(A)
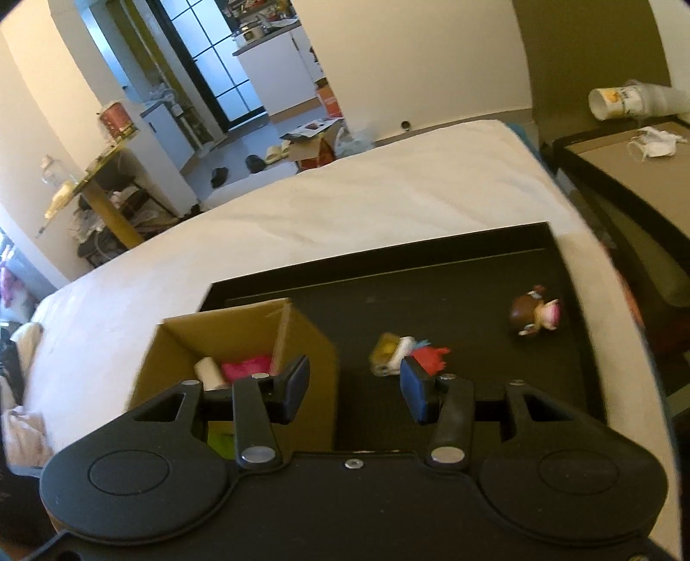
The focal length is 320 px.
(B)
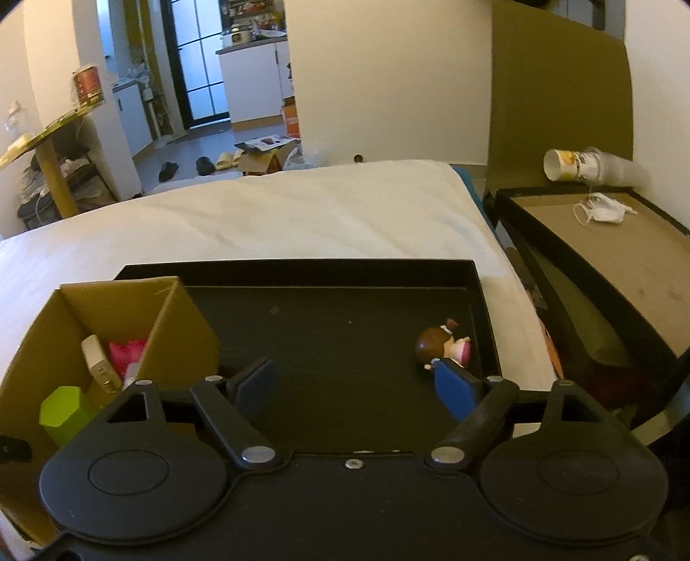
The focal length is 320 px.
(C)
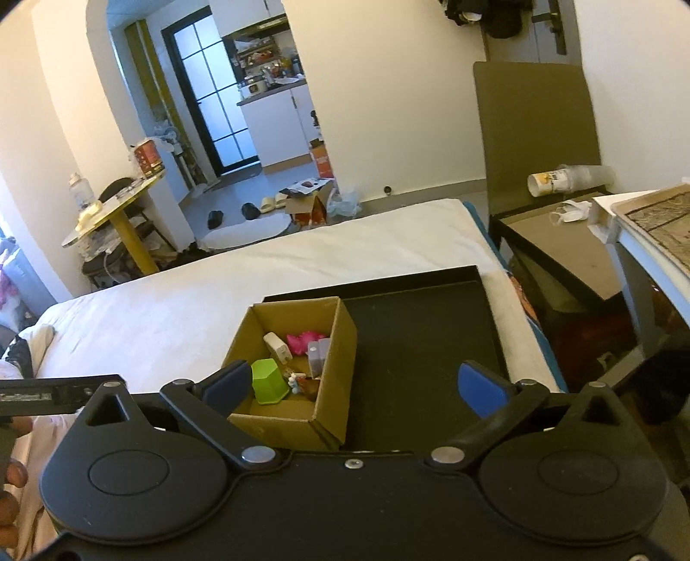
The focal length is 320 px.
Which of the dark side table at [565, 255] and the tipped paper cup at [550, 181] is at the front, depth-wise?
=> The dark side table
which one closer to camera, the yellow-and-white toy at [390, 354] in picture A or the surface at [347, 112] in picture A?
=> The yellow-and-white toy at [390, 354] in picture A
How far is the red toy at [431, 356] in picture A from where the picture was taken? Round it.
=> Around 9 inches
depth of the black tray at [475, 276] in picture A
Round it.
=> Around 11 inches
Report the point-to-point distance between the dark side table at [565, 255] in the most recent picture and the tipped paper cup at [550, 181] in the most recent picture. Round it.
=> Around 9 inches
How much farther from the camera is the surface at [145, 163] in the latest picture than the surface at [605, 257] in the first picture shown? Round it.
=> 30 inches
